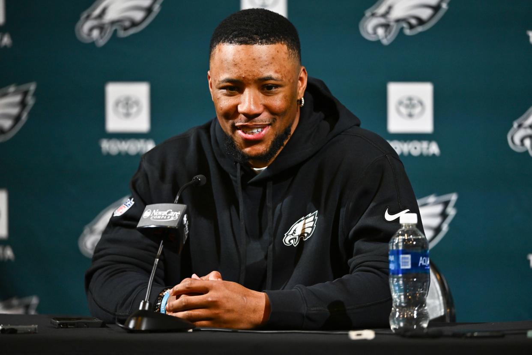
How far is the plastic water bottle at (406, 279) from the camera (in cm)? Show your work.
Edges: (408, 212), (410, 330)
True size across the view: about 22.3 cm
Size in the image = sqrt((410 - 408)^2 + (330 - 212)^2) = 118 px
Focal length: about 4820 px
Depth = focal length * true size / size in the image = 4820 * 22.3 / 118 = 910.9 cm
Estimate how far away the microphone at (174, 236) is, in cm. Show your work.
Edges: (194, 176), (180, 332)
True size across the view: about 29.3 cm
Size in the image = sqrt((194 - 180)^2 + (332 - 176)^2) = 157 px
Depth = focal length * true size / size in the image = 4820 * 29.3 / 157 = 899.5 cm
